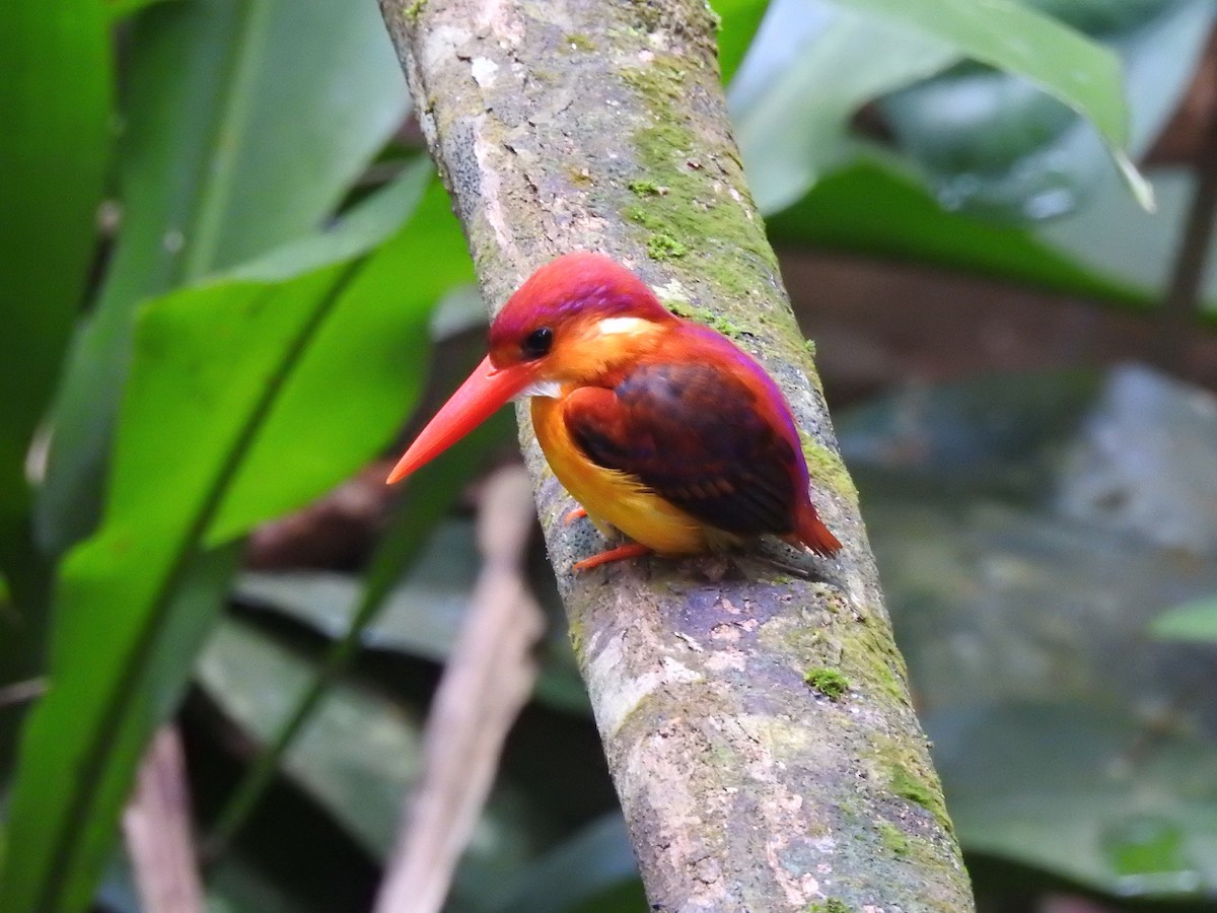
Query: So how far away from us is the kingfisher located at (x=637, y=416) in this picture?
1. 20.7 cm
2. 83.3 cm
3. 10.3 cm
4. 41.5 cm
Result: 4. 41.5 cm
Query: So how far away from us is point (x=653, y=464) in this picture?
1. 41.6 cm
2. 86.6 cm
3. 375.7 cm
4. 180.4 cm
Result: 1. 41.6 cm
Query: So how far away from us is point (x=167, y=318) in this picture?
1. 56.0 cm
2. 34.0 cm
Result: 1. 56.0 cm
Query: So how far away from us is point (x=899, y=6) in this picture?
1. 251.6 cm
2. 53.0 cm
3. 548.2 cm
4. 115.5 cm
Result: 2. 53.0 cm
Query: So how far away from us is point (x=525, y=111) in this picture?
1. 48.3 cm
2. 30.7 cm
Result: 1. 48.3 cm
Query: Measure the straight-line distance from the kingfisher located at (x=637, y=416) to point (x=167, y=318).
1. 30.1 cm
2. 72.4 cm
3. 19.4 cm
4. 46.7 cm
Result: 3. 19.4 cm
